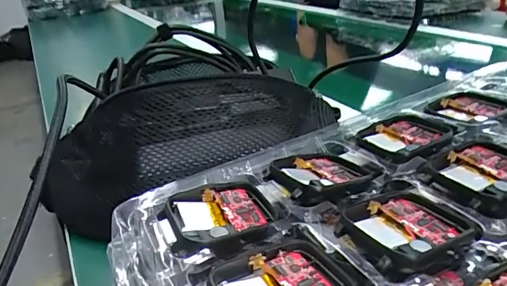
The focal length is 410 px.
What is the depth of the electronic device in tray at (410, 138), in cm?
22.2
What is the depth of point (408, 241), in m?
0.155
